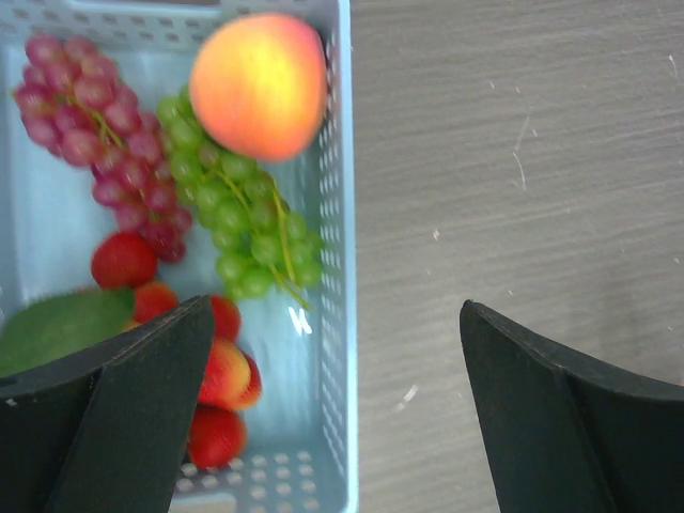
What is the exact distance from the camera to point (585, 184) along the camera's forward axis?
0.329m

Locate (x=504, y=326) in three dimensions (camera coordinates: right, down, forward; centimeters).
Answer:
(4.4, 1.8, 11.3)

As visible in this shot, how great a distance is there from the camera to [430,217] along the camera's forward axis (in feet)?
1.012

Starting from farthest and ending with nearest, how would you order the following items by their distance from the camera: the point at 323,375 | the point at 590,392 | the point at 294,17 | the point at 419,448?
the point at 419,448 > the point at 323,375 > the point at 294,17 > the point at 590,392

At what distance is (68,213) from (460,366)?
0.956 feet

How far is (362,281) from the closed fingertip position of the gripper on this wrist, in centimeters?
15.4

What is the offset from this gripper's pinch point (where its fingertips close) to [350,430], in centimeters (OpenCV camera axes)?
(0.6, 7.3, 6.9)

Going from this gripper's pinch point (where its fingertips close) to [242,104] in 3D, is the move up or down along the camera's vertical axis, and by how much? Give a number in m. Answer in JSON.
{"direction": "up", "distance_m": 0.094}

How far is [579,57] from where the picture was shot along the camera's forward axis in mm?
323

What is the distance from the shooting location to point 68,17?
22.7cm

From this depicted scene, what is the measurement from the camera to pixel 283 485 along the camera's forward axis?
252mm

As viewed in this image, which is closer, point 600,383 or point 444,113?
point 600,383

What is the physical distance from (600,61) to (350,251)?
273 mm

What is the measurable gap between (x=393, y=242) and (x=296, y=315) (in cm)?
8.7

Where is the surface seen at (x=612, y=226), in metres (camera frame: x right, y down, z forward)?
(0.219, -0.026, 0.336)

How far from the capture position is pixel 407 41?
0.299 m

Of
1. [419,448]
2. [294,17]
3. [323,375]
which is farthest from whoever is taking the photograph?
[419,448]

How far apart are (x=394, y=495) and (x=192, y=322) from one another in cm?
26.2

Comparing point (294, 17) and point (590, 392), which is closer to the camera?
point (590, 392)

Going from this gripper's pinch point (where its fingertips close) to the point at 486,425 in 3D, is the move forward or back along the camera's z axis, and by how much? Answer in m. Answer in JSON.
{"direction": "back", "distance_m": 0.029}

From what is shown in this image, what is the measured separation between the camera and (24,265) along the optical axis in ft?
0.855

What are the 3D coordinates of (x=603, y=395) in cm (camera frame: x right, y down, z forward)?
(4.3, 2.3, 6.8)

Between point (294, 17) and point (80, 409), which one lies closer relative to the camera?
point (80, 409)

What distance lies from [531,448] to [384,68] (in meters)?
0.270

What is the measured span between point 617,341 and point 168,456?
35.9 centimetres

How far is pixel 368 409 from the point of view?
0.308 metres

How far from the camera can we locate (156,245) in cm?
24.9
